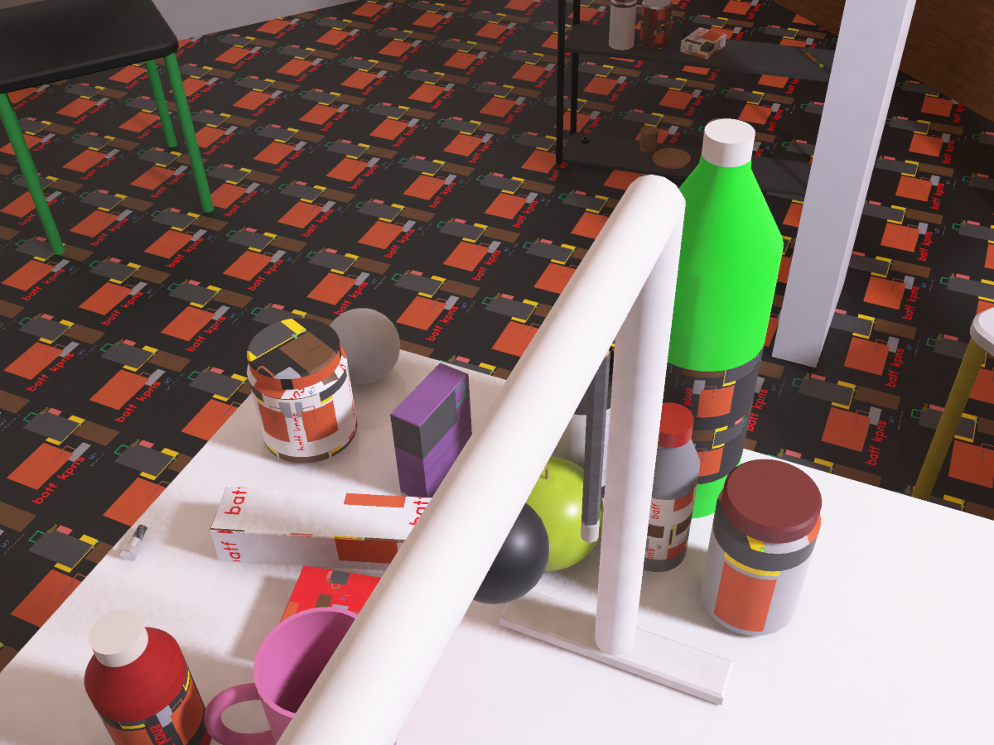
Query: At what distance from the camera does the box at column 313, row 527 appear? Tell me briefly.
Result: That's 75.1 centimetres.
Query: Looking from the camera, how much further away is the jar at column 301, row 390 than the point at column 475, row 479? Tell me briefly.
Result: The jar at column 301, row 390 sits 46.5 centimetres further back.
Query: Find the distance between the bottle at column 142, row 684 and the camera. Tell me briefly.
Result: 59.1 centimetres, roughly.
Query: In this picture, how far from the camera is the point at column 462, row 471? Tell me briefly.
Result: 33.1 centimetres or so.
Query: What's the spatial distance between the jar at column 301, row 390 and the bottle at column 142, row 684? Tell me briefly.
Result: roughly 26.6 centimetres
Query: How far away from the viewer does the point at column 211, row 680 sit? Tell me briefly.
Result: It's about 70.1 centimetres away.
